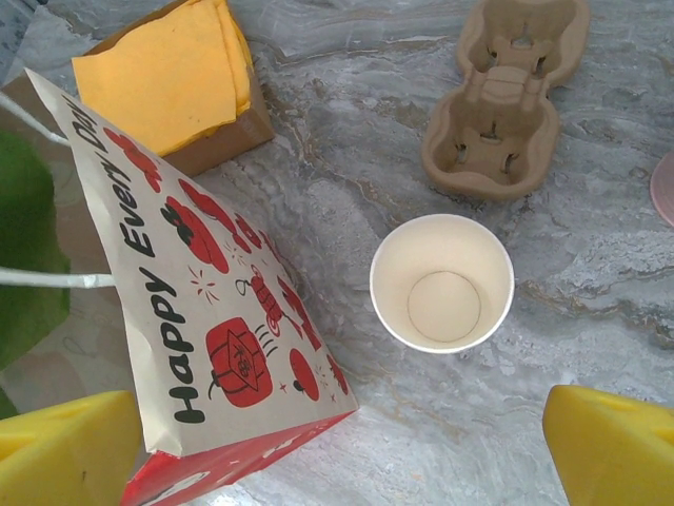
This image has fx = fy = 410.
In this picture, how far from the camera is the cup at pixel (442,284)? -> 0.356 m
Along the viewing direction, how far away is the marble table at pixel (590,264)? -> 0.351 m
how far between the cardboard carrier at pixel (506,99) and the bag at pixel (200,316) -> 0.319 m
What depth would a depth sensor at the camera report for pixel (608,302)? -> 0.339 m
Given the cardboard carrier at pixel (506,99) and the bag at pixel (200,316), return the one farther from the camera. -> the cardboard carrier
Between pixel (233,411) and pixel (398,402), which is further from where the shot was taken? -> pixel (398,402)
